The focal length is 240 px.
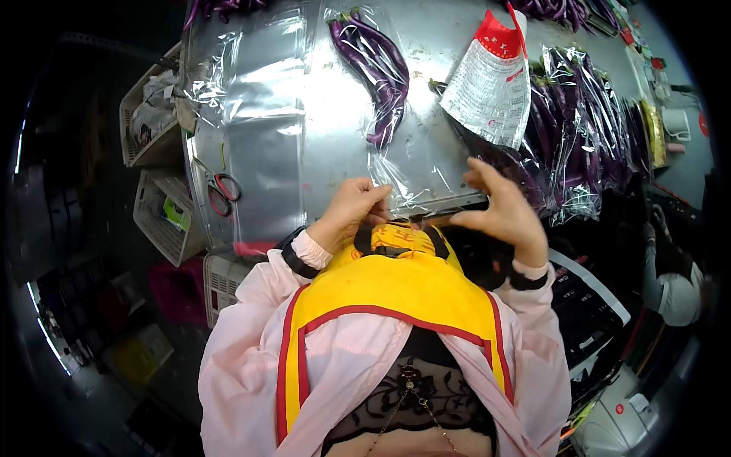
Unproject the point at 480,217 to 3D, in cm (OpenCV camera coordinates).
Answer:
(15.5, -1.4, 28.8)

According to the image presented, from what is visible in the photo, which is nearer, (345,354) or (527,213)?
(345,354)

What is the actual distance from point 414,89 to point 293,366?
1.778ft

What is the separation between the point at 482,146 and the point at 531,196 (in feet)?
0.51

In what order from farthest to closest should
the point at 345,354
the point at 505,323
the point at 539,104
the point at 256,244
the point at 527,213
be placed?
the point at 256,244 > the point at 539,104 > the point at 527,213 > the point at 505,323 > the point at 345,354

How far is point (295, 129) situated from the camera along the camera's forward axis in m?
0.47

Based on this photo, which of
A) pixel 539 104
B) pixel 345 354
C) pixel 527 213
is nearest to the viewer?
pixel 345 354

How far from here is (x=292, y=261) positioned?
0.34 meters

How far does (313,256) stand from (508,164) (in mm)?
415

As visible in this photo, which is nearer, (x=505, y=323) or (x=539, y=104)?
(x=505, y=323)

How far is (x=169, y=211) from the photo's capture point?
58.70 inches

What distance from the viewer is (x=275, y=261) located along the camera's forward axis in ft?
1.11

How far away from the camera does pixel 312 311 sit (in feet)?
0.70

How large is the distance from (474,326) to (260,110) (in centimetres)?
54.8

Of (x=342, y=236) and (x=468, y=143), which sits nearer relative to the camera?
(x=342, y=236)

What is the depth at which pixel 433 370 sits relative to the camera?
16.8cm

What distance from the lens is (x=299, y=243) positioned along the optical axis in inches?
13.54

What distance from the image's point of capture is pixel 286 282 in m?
0.33

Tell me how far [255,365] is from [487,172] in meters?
0.36

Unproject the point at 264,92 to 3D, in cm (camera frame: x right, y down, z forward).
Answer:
(-23.1, -31.1, 43.9)

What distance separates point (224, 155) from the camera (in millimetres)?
485

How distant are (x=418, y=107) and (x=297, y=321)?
474 millimetres

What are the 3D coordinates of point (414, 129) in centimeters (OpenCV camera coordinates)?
(10.6, -21.3, 47.2)
